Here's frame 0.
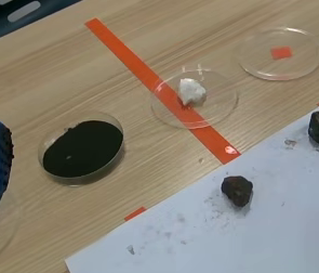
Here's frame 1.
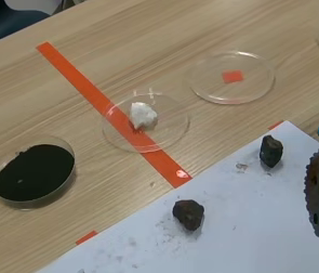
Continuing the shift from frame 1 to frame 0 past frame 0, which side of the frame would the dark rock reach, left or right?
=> right
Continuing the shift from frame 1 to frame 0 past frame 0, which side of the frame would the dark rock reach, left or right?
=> right
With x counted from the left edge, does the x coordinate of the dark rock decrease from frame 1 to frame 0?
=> no
